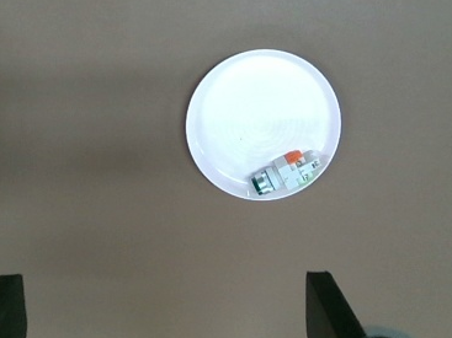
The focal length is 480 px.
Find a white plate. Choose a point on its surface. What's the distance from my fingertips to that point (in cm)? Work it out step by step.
Where the fingertips would meet: pixel (165, 282), depth ≈ 16.4 cm
White plate: pixel (264, 103), depth ≈ 57.6 cm
Forward = object depth - fingertip depth = 57.6 - 16.4 = 41.2 cm
Right of the fingertips ≈ 9.1 cm
Down from the fingertips ≈ -6.6 cm
Total distance = √(forward² + right² + down²) = √(41.2² + 9.1² + (-6.6)²) = 42.7 cm
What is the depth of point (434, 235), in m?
0.606
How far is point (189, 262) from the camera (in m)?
0.617
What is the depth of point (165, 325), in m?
0.633
